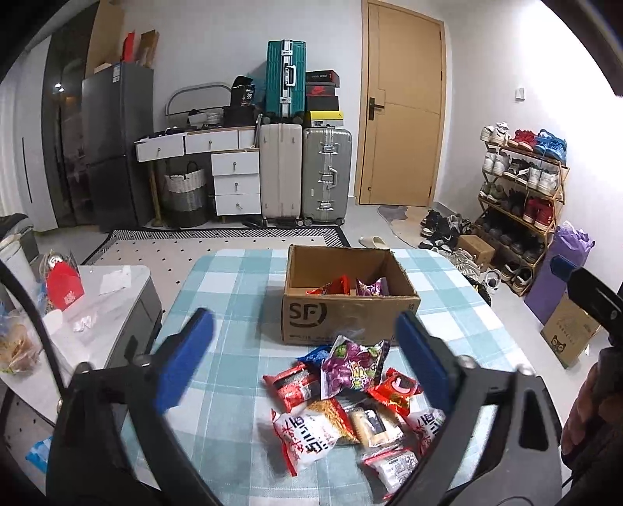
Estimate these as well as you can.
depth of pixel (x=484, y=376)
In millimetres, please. 55
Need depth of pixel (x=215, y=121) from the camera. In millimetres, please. 1561
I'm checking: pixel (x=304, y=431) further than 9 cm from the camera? Yes
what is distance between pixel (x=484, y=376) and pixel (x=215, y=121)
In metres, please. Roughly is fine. 1.94
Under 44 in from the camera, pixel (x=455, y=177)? No
